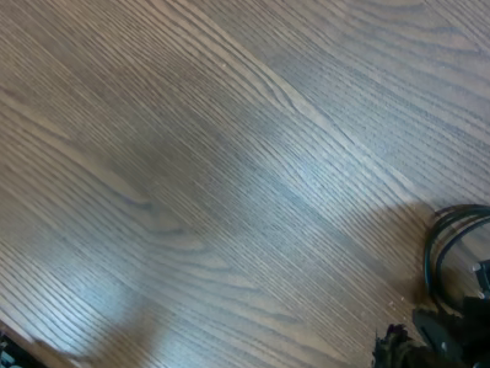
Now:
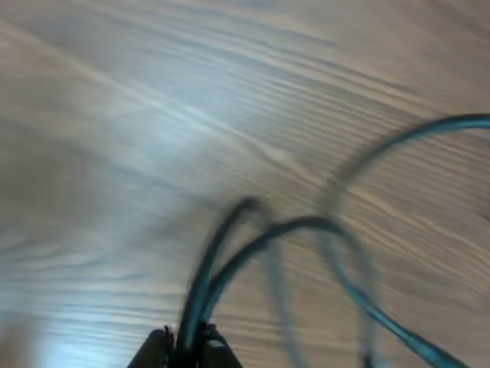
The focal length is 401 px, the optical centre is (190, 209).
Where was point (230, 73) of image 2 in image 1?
[445, 147]
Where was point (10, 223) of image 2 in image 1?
[187, 227]
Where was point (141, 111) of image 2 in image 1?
[342, 161]
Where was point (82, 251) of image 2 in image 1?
[240, 274]
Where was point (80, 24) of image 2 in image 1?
[312, 67]
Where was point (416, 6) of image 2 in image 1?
out of view
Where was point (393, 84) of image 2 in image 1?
out of view
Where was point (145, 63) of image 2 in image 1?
[361, 117]
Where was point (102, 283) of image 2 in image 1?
[247, 310]
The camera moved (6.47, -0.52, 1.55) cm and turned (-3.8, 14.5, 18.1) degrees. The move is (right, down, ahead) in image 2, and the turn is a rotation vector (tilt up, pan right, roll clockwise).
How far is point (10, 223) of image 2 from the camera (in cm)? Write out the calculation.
In image 1: (187, 227)
Lens distortion: small
Corrected for the turn = (187, 227) rotated by (3.8, -14.5, -18.1) degrees = (87, 217)
Disparity in x = 87 - 10 = 77 px
Pixels from centre = 87 - 190 = -103 px
Depth = (focal length × move right - pixels from centre × move ahead) / disparity = (401 × 6.47 - (-103) × 1.55) / 77 = (2594.47 - (-159.65)) / 77 = 2754.12 / 77 = 35.8 cm
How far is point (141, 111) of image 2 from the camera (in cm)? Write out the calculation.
In image 1: (342, 161)
Lens distortion: small
Corrected for the turn = (342, 161) rotated by (3.8, -14.5, -18.1) degrees = (212, 110)
Disparity in x = 212 - 141 = 71 px
Pixels from centre = 212 - 190 = 22 px
Depth = (focal length × move right - pixels from centre × move ahead) / disparity = (401 × 6.47 - 22 × 1.55) / 71 = (2594.47 - 34.1) / 71 = 2560.37 / 71 = 36.1 cm
